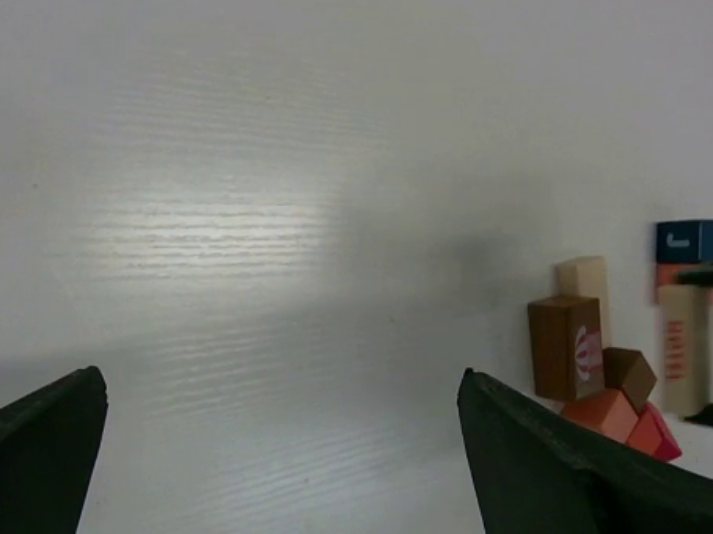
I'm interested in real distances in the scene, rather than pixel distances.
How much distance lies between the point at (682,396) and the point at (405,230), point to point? My estimate is 151 millimetres.
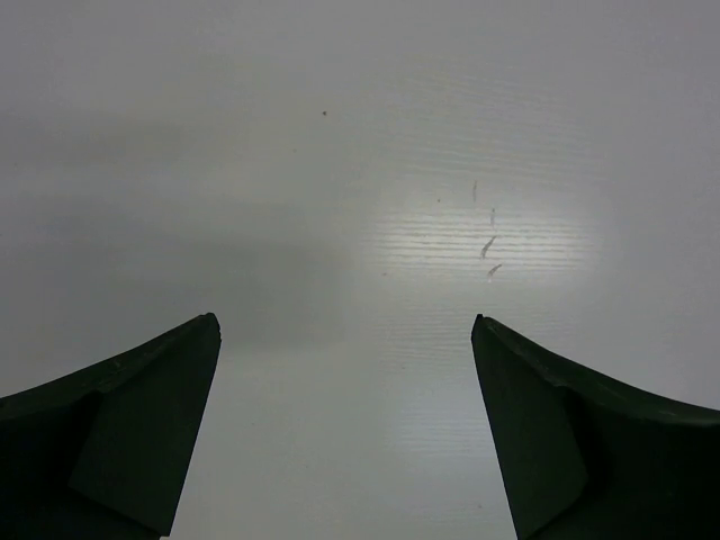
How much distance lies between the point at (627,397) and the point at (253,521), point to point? My estimate is 300 millimetres.
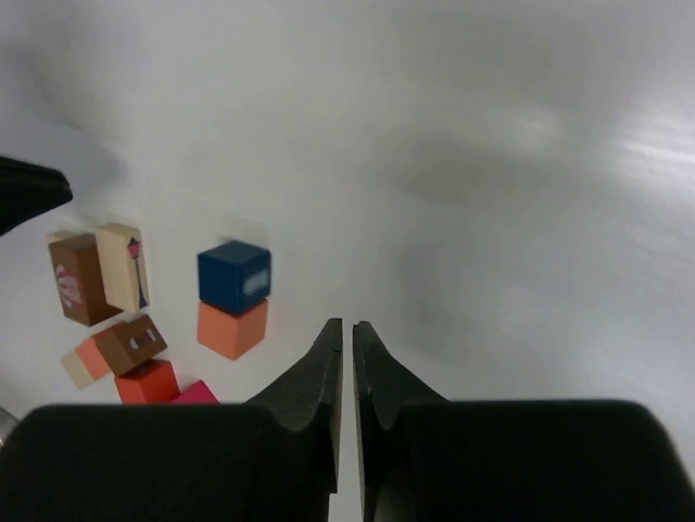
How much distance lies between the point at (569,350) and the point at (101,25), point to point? My estimate is 314 millimetres.
